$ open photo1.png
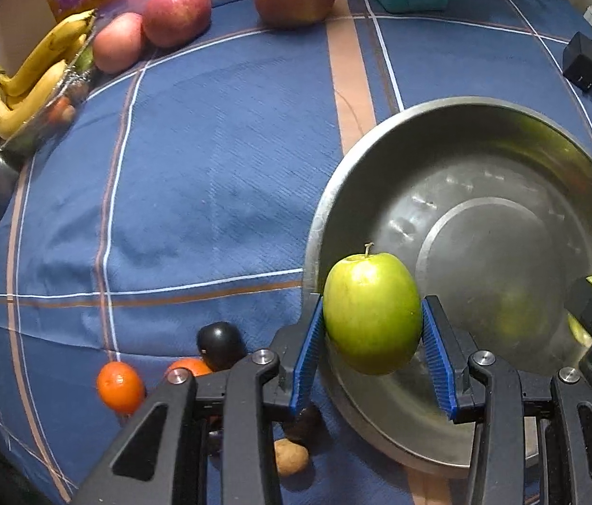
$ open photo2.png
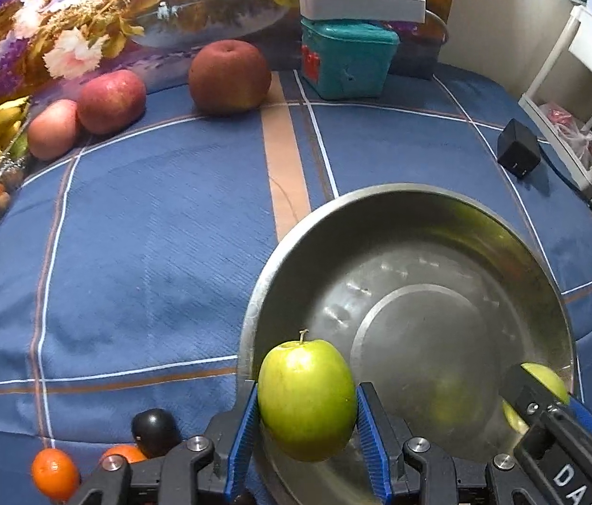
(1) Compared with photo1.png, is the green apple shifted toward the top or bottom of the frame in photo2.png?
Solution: Bottom.
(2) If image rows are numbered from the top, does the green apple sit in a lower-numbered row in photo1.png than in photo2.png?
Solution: Yes.
